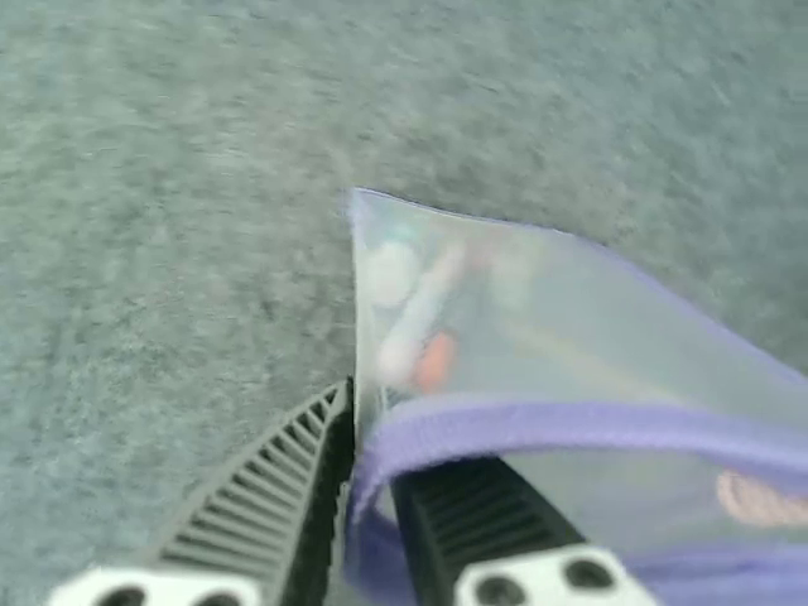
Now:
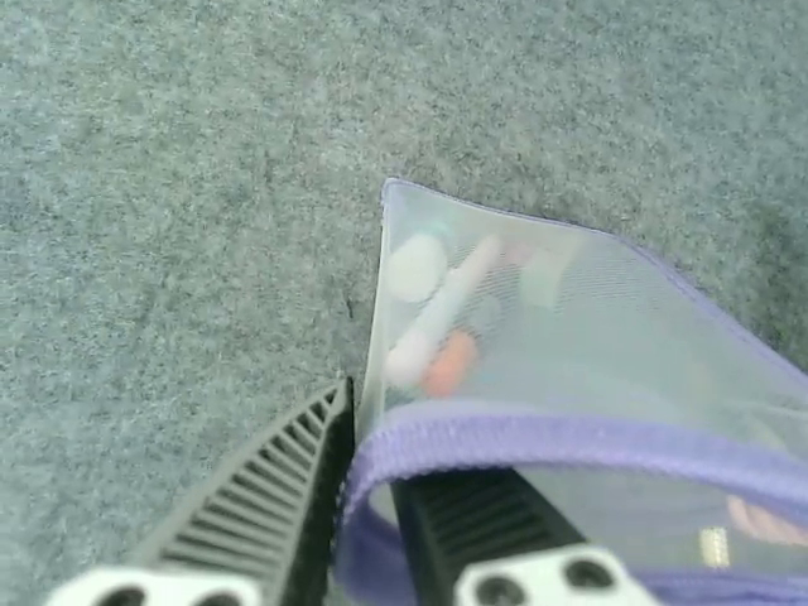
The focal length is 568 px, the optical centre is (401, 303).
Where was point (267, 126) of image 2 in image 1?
[149, 140]
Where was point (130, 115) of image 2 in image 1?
[2, 151]
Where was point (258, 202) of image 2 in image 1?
[152, 218]
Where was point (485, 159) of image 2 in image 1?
[380, 142]
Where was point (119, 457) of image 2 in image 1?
[49, 500]
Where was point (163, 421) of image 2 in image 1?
[89, 455]
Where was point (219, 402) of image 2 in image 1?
[146, 426]
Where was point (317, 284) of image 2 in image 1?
[228, 292]
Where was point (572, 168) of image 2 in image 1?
[467, 138]
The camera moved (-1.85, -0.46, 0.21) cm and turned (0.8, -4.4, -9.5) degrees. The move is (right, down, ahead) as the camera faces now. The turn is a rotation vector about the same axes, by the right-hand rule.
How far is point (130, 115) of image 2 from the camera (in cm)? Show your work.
Match in image 1: (2, 151)
Lens distortion: small
Without the rotation = (2, 151) rotated by (-0.8, 4.4, 9.5) degrees = (93, 109)
Disparity in x = 93 - 130 = -37 px
Pixels from centre = 93 - 401 = -308 px
Depth = (focal length * move right - pixels from centre * move ahead) / disparity = (568 * (-1.85) - (-308) * 0.21) / (-37) = (-1050.8 - (-64.68)) / (-37) = -986.12 / (-37) = 26.7 cm
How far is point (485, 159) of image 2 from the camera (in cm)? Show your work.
Match in image 1: (380, 142)
Lens distortion: small
Without the rotation = (380, 142) rotated by (-0.8, 4.4, 9.5) degrees = (450, 153)
Disparity in x = 450 - 485 = -35 px
Pixels from centre = 450 - 401 = 49 px
Depth = (focal length * move right - pixels from centre * move ahead) / disparity = (568 * (-1.85) - 49 * 0.21) / (-35) = (-1050.8 - 10.29) / (-35) = -1061.09 / (-35) = 30.3 cm
